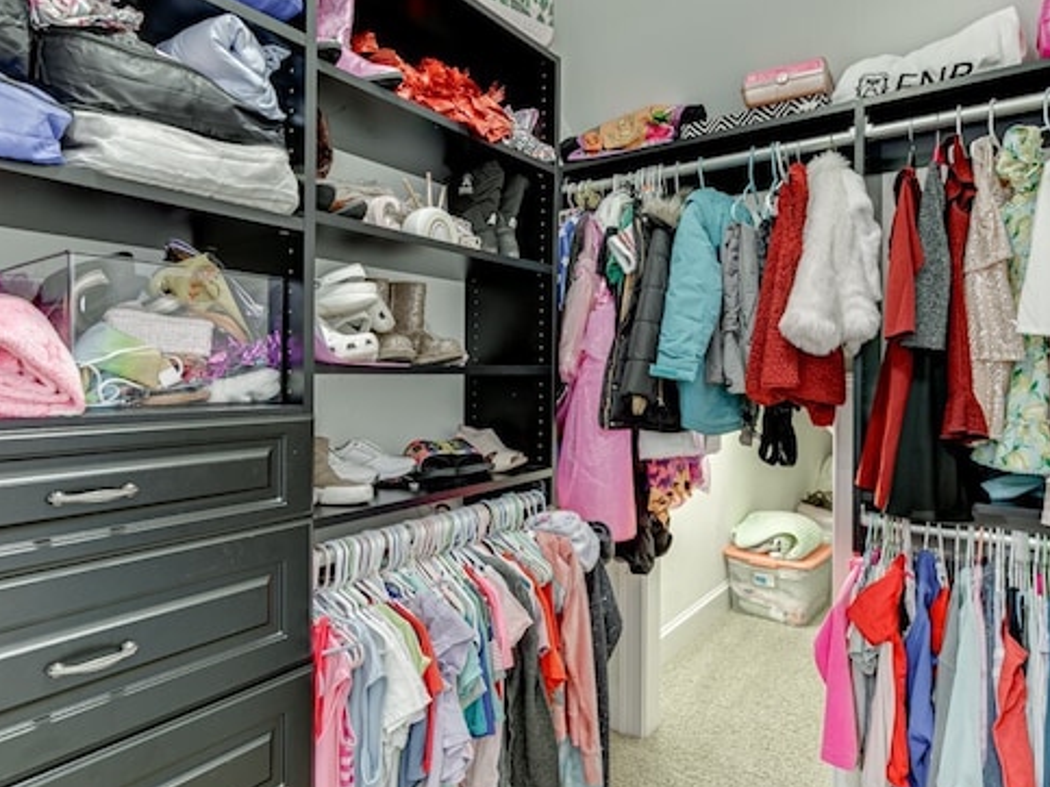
- Between the clear plastic storage bin near (161, 327) and the folded pink blanket near (3, 361), what's the distance? (in centimetres) Round it. Write numbers in words.
- Twenty-four centimetres
- If I drew a straight line from the hanging pink garment near (592, 442) to the white folded blanket near (938, 59), how long would it be? (in centimetres) Round it. Write numbers in words.
- One hundred seventeen centimetres
- Can you tell how far the white folded blanket near (938, 59) is from the camera? (in centimetres) Round it. Write numbers in words.
- One hundred eighty-two centimetres
- Compare the depth of the clear plastic storage bin near (161, 327) and the folded pink blanket near (3, 361). Which is farther?
- The clear plastic storage bin
